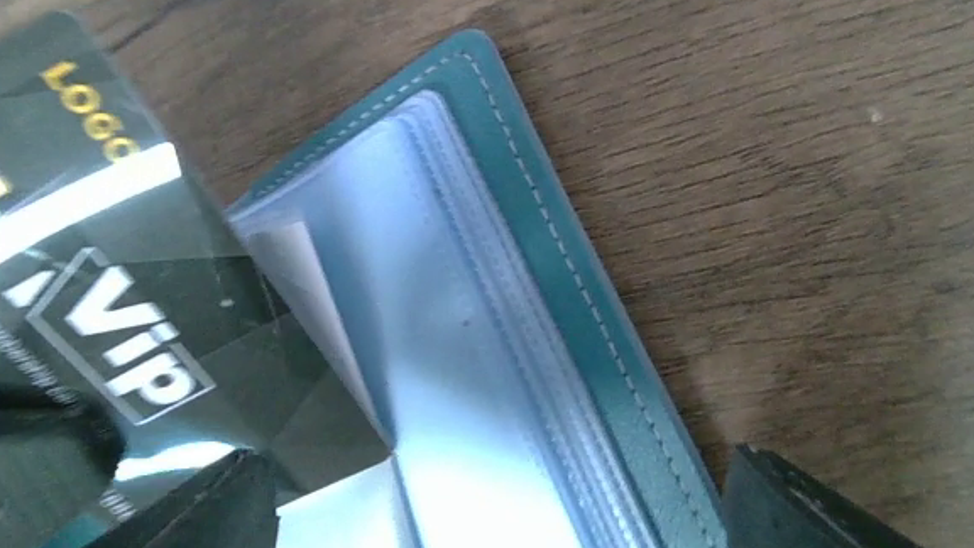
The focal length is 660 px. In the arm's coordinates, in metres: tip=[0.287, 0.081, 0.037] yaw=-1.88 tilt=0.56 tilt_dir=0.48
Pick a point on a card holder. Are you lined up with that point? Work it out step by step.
Card holder: at (557, 487)
Spot straight below the gripper: (541, 450)
Gap right in the image ≈ 0.002 m
Gap up in the image ≈ -0.007 m
Image right, in the arm's axes = (cos(yaw), sin(yaw)) = (cos(-1.88), sin(-1.88)) = (-0.304, -0.953)
Image up, in the arm's axes = (-sin(yaw), cos(yaw)) = (0.953, -0.304)
Move = gap right × image right + gap up × image up = 0.002 × (-0.304, -0.953) + (-0.007) × (0.953, -0.304) = (-0.007, 0.000) m
New position = tip + move = (0.287, 0.081) + (-0.007, 0.000) = (0.280, 0.081) m
Length of the move = √((-0.007)² + 0.000²) = 0.007 m
Lined up (within 0.02 m)? 0.007 < 0.02, so yes
